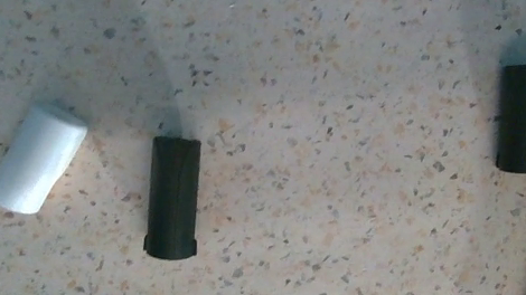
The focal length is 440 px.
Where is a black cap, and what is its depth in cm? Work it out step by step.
Location: (525, 88)
Edge pixels: (522, 172), (525, 65)
Span in the image = √((525 - 522)² + (172 - 65)²) = 107 px
Physical span ≈ 3.8 cm
Depth = focal length · physical span / span in the image = 440 · 3.8 / 107 = 15.6 cm
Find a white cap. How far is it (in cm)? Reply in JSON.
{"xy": [50, 134], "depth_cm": 12.2}
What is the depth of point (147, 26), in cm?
13.3
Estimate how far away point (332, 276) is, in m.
0.16
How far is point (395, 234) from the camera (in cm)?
16.4
